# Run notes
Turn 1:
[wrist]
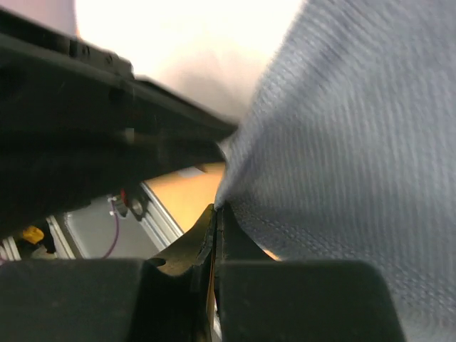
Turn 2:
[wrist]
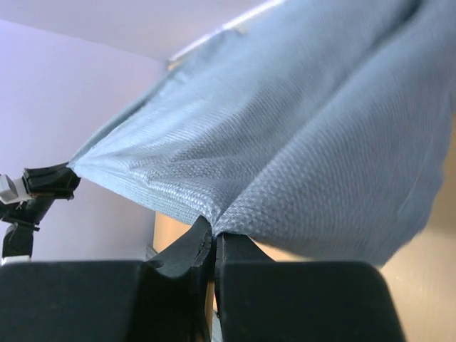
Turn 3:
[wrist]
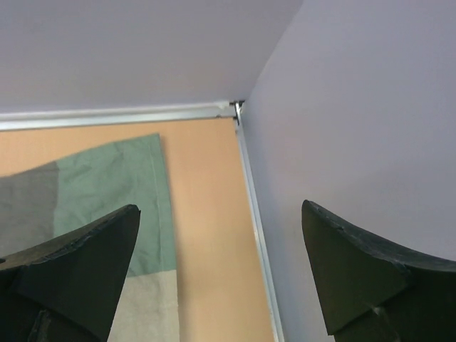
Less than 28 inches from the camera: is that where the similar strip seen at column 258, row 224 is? yes
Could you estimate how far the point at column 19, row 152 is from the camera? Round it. 16 inches
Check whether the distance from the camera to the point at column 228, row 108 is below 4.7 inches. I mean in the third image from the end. no
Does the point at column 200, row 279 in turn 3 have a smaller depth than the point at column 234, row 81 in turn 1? no
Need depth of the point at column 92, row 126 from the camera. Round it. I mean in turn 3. 18 inches
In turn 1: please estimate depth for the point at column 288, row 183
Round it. 5 inches
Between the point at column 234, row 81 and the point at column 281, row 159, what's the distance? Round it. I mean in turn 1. 7 inches
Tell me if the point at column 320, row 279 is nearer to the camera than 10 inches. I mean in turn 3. yes
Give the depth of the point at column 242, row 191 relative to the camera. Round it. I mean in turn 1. 5 inches
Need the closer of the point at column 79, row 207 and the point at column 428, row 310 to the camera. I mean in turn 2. the point at column 428, row 310
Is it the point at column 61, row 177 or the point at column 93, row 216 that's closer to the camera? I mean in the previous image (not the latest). the point at column 61, row 177
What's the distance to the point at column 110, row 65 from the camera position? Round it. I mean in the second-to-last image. 40 inches
